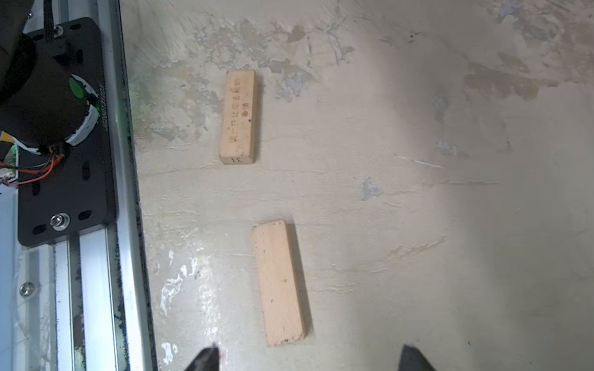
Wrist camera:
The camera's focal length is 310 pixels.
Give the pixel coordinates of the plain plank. (281, 283)
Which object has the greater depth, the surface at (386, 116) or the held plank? I can't spot any held plank.
